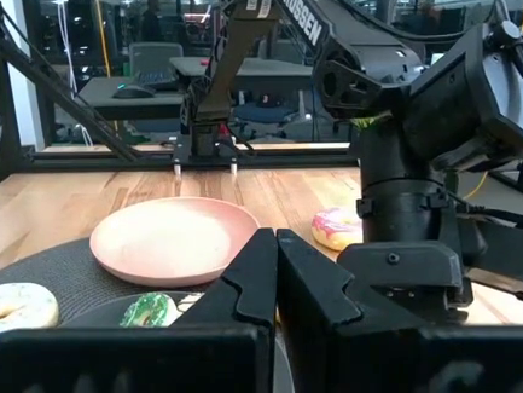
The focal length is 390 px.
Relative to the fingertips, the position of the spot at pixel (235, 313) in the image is lower.
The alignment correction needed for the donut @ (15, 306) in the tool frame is 201 millimetres to the left and 164 millimetres down.
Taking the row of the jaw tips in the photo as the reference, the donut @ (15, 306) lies below it.
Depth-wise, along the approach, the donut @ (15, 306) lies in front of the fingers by 175 millimetres.
